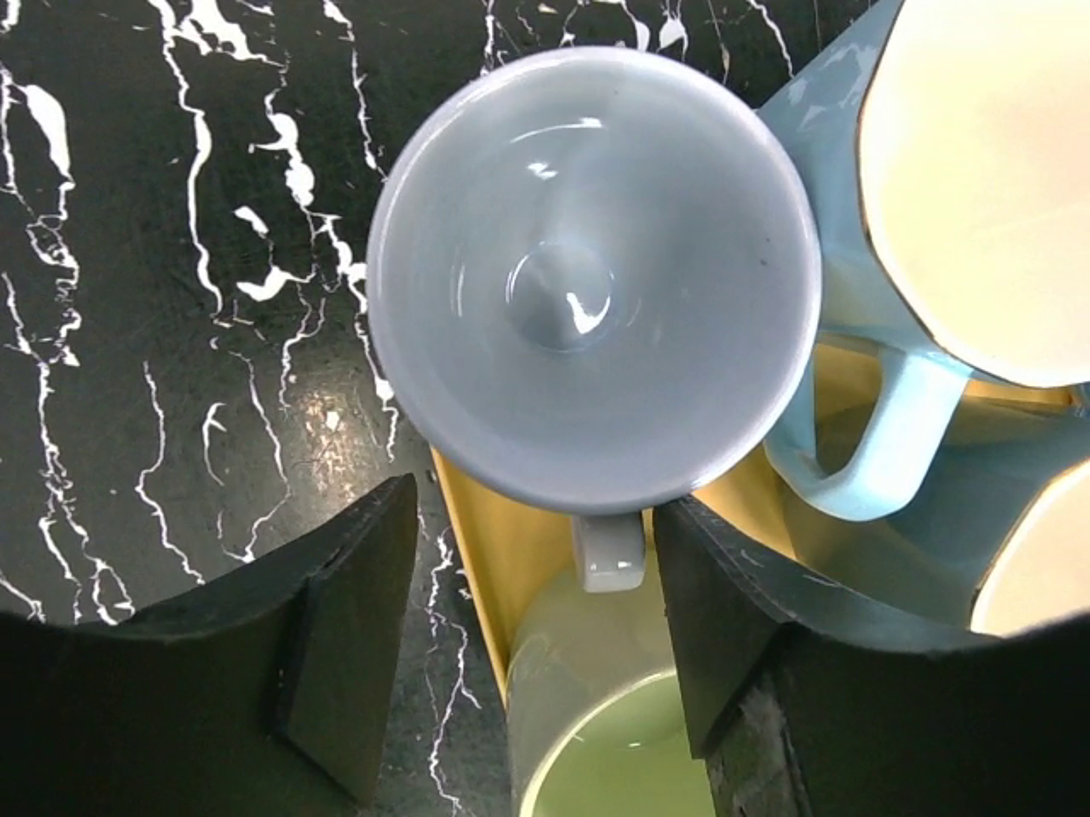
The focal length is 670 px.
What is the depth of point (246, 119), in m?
0.203
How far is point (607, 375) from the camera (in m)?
0.148
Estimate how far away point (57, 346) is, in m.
0.208
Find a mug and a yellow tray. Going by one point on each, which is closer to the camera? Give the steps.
Mug: at (596, 254), depth: about 15.0 cm
Yellow tray: at (513, 543), depth: about 22.6 cm
Depths: 15.0 < 22.6
Closer: mug
